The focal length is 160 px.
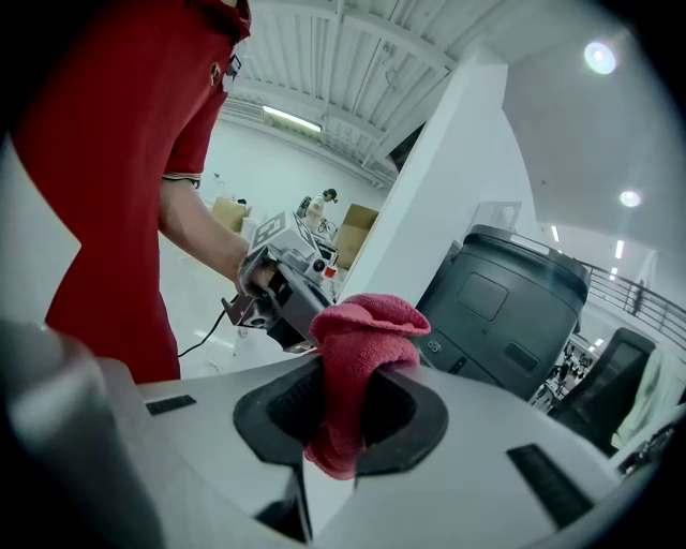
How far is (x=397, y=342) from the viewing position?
0.277 feet

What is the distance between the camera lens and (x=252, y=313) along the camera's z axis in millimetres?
171

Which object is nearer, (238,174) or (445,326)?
(445,326)

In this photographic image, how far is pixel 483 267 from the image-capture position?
1.563 feet

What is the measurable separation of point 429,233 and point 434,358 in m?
0.468

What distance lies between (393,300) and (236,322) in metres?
0.185

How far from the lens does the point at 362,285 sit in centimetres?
58.5

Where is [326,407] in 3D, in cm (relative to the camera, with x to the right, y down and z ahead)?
(-1.2, 8.7, 8.6)

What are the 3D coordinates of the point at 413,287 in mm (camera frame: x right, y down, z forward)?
(262, 58, 589)

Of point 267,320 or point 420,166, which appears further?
point 420,166

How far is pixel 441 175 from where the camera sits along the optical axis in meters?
0.470

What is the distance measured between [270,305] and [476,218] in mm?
2145

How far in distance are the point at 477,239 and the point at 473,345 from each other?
383 millimetres

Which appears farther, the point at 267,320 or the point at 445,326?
the point at 445,326

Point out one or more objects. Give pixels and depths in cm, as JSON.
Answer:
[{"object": "cloth", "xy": [359, 349], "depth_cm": 8.0}]

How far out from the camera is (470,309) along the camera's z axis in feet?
1.579

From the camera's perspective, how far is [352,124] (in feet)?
6.171

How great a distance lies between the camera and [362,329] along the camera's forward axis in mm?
86
